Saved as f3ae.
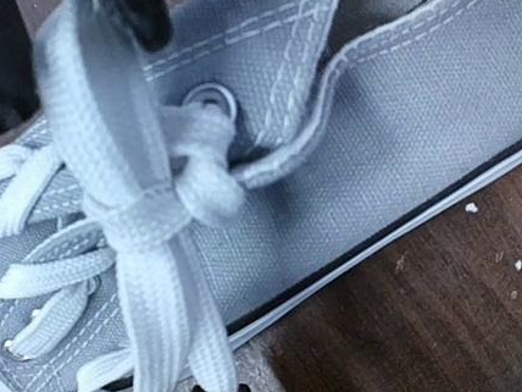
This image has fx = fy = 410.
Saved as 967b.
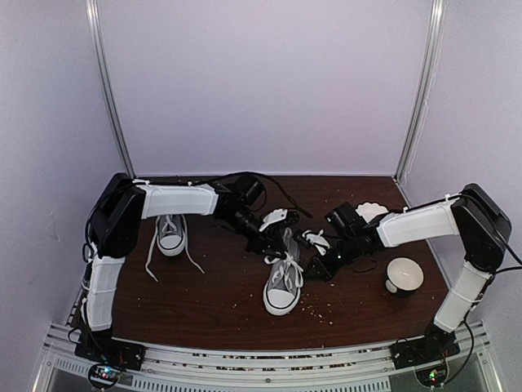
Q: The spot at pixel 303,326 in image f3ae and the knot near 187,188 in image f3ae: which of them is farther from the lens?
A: The spot at pixel 303,326 in image f3ae
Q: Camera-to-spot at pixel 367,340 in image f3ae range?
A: 11 centimetres
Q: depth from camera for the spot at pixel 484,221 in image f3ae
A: 10 centimetres
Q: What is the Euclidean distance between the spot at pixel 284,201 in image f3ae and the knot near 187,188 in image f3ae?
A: 3 centimetres
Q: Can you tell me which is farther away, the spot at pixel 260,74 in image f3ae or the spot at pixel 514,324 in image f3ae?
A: The spot at pixel 514,324 in image f3ae
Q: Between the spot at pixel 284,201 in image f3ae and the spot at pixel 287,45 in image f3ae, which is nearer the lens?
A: The spot at pixel 287,45 in image f3ae
